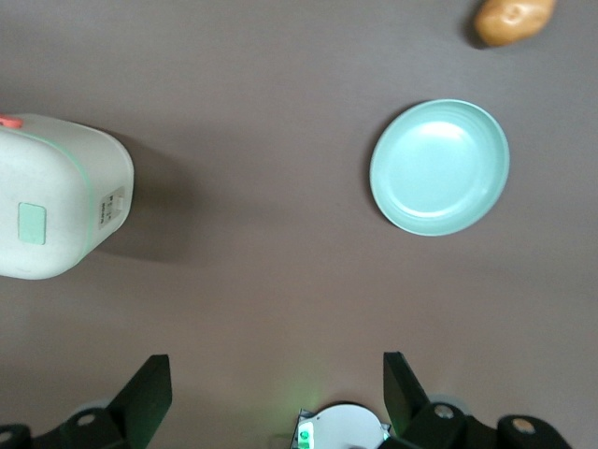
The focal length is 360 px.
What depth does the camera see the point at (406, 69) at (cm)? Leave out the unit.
49.2
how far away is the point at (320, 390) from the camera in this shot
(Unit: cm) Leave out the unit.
68.0
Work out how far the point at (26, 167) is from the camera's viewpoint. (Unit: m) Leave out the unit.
0.354
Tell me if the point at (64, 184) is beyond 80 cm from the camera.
no
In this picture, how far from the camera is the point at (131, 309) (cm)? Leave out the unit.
61.4
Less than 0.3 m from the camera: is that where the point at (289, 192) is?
no
